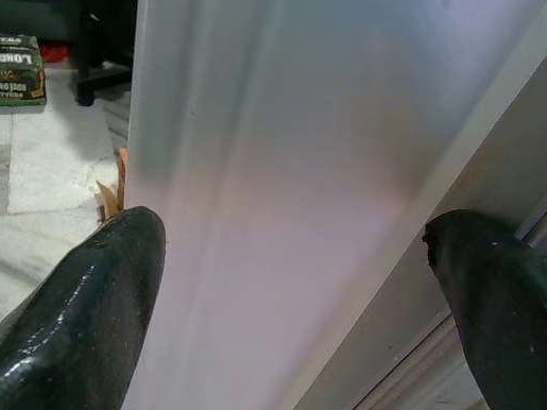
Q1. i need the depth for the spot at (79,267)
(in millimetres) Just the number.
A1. 68

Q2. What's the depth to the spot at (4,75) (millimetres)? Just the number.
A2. 1110

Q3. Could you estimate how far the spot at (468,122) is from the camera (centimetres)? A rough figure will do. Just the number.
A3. 10

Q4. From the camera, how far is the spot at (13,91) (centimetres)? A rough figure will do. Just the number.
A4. 114

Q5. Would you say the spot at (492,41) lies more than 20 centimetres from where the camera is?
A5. no

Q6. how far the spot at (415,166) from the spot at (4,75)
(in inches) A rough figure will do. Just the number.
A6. 51

